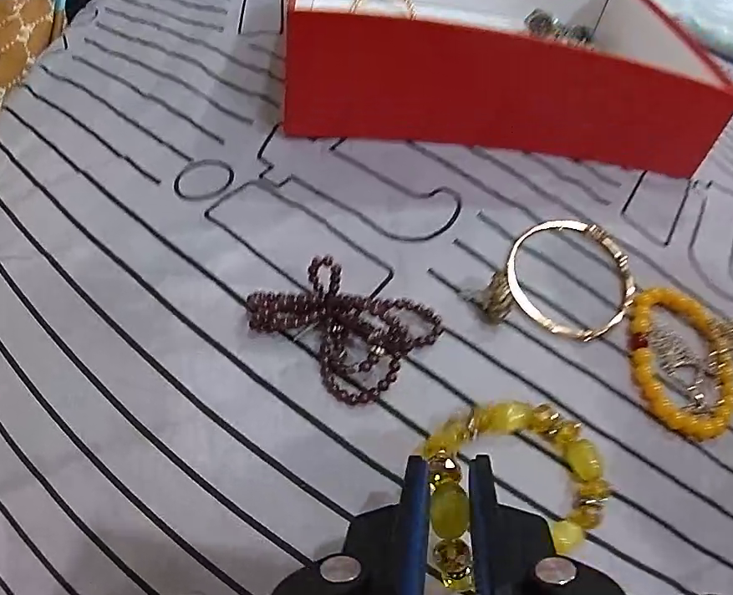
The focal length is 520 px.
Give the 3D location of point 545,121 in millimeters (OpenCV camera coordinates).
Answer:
(82, -85, 225)

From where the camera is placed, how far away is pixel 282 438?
0.506ft

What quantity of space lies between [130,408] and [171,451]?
21 mm

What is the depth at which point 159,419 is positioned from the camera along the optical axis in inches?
6.00

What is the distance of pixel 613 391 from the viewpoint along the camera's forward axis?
0.567 feet

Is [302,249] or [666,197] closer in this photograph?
[302,249]

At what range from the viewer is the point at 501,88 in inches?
8.24

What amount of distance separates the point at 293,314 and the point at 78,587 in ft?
0.38

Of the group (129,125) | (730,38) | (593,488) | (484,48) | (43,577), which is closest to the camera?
(43,577)

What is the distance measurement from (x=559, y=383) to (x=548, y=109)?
12.9cm

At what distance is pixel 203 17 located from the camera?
301 mm

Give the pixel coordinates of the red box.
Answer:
(490, 87)

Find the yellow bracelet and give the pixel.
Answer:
(531, 438)

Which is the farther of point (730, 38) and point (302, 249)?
point (730, 38)

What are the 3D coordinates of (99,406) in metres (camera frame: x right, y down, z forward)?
(-0.090, 0.034, 0.152)

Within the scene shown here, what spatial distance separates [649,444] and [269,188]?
18.1cm

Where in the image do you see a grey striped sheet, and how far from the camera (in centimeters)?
(114, 429), 14.8 centimeters

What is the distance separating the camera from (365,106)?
21.9 centimetres

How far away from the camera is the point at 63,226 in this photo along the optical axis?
0.19 metres

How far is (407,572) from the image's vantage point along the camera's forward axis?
7.2 centimetres
